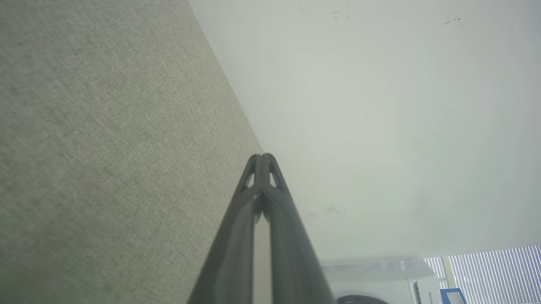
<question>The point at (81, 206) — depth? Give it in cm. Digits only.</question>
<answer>12.7</answer>
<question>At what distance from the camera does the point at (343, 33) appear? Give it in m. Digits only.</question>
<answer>0.506</answer>
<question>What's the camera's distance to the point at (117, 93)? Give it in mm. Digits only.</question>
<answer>166</answer>
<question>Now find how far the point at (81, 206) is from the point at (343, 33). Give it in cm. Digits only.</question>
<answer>57.8</answer>
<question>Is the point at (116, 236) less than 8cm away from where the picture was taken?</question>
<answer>No</answer>
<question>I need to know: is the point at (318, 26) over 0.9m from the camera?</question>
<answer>No</answer>
